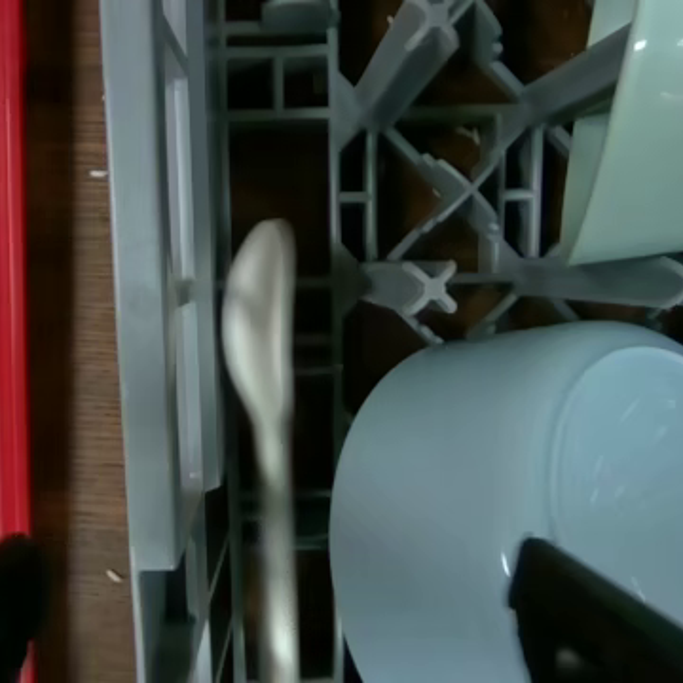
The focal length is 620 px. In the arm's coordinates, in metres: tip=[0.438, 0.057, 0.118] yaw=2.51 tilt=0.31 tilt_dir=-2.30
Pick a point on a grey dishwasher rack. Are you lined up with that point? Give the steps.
Grey dishwasher rack: pixel (148, 226)
Going straight down, the gripper lands at: (265, 396)
Offset right in the image ~ -0.022 m
Offset up in the image ~ 0.053 m
Image right, in the arm's axes = (cos(yaw), sin(yaw)) = (cos(2.51), sin(2.51)) = (-0.807, 0.590)
Image up, in the arm's axes = (-sin(yaw), cos(yaw)) = (-0.590, -0.807)
Move = offset right * image right + offset up * image up = -0.022 * (-0.807, 0.590) + 0.053 * (-0.590, -0.807) = (-0.014, -0.056) m
Goal = tip + move = (0.438, 0.057) + (-0.014, -0.056) = (0.424, 0.001) m
Length of the move = sqrt((-0.014)**2 + (-0.056)**2) = 0.058 m
Lined up (within 0.02 m)? 0.058 >= 0.02, so no
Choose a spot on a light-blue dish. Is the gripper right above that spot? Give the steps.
Light-blue dish: pixel (585, 513)
Going straight down, the gripper lands at: (265, 396)
Offset right in the image ~ 0.058 m
Offset up in the image ~ 0.002 m
Image right, in the arm's axes = (cos(yaw), sin(yaw)) = (cos(2.51), sin(2.51)) = (-0.807, 0.590)
Image up, in the arm's axes = (-sin(yaw), cos(yaw)) = (-0.590, -0.807)
Move = offset right * image right + offset up * image up = 0.058 * (-0.807, 0.590) + 0.002 * (-0.590, -0.807) = (-0.048, 0.033) m
Goal = tip + move = (0.438, 0.057) + (-0.048, 0.033) = (0.390, 0.090) m
Length of the move = sqrt((-0.048)**2 + 0.033**2) = 0.058 m
Lined up (within 0.02 m)? 0.058 >= 0.02, so no
